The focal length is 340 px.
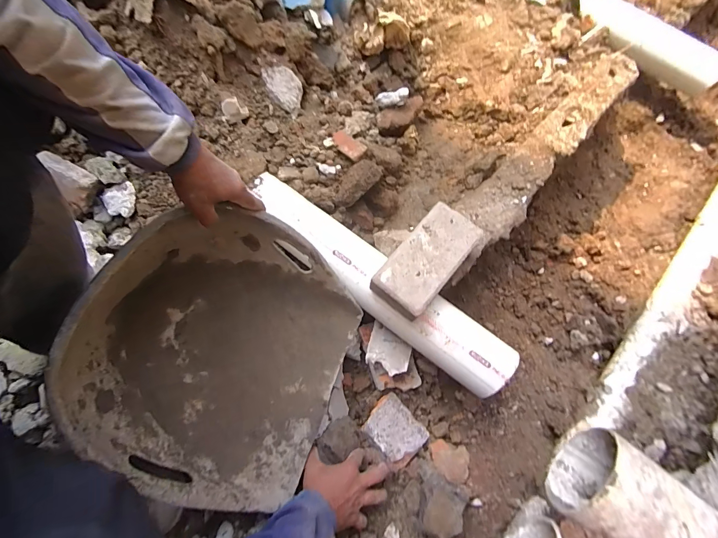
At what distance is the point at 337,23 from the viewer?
2.919 ft

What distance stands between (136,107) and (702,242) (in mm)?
1201

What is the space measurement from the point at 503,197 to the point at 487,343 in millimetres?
321

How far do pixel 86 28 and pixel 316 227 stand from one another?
45.5cm

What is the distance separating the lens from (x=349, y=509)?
51.5 centimetres

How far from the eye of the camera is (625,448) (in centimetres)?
38.0

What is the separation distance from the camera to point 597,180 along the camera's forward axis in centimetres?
105.9

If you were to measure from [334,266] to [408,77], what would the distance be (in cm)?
60.5

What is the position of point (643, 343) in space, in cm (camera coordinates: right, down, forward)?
(61.0, 16.0, 73.3)

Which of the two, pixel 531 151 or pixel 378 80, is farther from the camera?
pixel 378 80

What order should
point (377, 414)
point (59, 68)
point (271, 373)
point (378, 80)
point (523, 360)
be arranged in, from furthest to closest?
point (378, 80) → point (523, 360) → point (377, 414) → point (271, 373) → point (59, 68)

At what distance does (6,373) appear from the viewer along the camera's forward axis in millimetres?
554

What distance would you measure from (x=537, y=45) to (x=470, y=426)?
101.1 centimetres

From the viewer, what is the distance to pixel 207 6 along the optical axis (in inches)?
25.99

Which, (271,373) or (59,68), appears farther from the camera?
(271,373)

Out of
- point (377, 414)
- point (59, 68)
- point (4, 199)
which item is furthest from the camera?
point (377, 414)

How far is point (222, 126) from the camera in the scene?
0.722 metres

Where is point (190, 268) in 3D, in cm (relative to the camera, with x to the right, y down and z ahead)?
(-27.2, -0.1, 55.4)

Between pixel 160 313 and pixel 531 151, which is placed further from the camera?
pixel 531 151

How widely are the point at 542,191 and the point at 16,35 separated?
105.3 cm

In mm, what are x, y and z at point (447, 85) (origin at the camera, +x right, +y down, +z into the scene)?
(240, -498, 930)

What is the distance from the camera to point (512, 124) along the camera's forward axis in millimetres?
869

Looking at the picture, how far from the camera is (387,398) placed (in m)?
0.724
